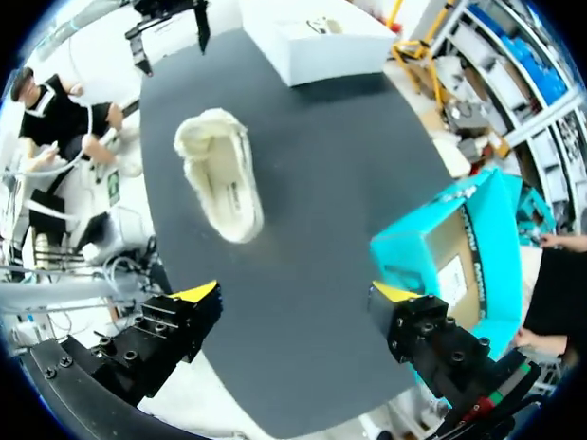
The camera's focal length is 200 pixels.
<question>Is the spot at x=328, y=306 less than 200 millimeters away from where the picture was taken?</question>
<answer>nope</answer>
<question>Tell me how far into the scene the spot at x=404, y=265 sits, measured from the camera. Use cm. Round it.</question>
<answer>~25 centimeters</answer>
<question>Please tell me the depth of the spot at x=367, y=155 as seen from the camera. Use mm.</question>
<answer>~375 millimeters</answer>
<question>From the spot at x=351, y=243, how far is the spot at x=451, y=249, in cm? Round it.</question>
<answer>~26 centimeters</answer>
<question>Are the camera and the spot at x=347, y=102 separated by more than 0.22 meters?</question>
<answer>yep</answer>
